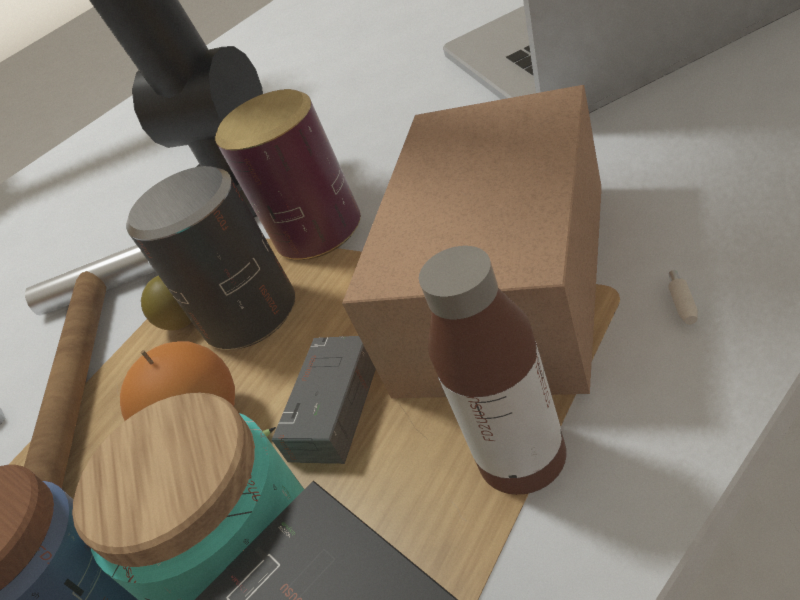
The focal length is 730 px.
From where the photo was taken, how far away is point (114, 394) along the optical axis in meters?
0.52

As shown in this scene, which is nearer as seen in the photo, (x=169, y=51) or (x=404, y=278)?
(x=404, y=278)

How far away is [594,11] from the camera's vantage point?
20.66 inches

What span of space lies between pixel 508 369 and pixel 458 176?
0.541 feet

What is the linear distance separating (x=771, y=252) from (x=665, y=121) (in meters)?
0.17

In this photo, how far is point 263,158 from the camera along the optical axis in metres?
0.50

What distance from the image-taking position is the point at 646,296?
16.93 inches

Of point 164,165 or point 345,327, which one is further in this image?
point 164,165

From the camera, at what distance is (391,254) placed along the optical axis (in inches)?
15.70

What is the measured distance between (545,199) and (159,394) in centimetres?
24.2

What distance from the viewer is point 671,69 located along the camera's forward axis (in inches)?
23.30

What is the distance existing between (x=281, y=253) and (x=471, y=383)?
0.30 metres

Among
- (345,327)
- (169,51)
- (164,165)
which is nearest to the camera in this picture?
(345,327)

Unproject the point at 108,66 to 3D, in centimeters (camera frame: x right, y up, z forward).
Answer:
(-139.2, 111.5, 349.4)

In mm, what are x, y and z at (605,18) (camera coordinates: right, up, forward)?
(150, 205, 533)

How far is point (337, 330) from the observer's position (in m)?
0.50

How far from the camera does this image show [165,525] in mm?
295
